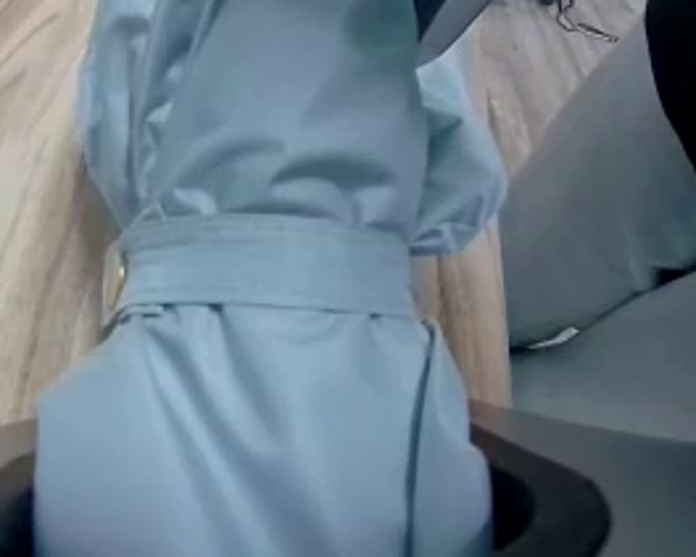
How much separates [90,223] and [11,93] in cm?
9.3

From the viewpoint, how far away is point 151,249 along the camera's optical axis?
0.245 feet

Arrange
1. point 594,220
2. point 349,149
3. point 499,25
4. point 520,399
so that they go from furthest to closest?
point 499,25 → point 520,399 → point 594,220 → point 349,149

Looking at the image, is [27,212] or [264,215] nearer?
[264,215]

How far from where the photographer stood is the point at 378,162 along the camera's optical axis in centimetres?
8.4

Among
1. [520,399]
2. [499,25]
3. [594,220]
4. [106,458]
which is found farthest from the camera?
[499,25]

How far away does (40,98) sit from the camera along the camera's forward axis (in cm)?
13.4

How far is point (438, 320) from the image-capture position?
0.439 ft

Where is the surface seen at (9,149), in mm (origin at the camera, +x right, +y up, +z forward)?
(-144, 50, 126)

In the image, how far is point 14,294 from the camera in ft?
0.372

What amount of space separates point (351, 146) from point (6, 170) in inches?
5.86

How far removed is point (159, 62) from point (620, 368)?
15.55 inches

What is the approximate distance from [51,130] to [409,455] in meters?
0.174

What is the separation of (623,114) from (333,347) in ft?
0.870

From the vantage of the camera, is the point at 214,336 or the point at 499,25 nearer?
the point at 214,336

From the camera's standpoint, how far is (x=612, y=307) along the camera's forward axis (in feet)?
1.099

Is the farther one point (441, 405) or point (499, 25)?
point (499, 25)

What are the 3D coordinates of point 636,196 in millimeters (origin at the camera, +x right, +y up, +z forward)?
(193, 46, 244)

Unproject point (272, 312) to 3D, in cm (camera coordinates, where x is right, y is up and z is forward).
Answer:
(-1.4, -0.7, 7.4)

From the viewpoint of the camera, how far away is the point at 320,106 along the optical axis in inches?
3.03

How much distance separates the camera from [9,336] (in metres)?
0.110

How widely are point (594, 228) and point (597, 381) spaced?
0.150 meters

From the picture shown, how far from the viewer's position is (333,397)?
0.073 metres
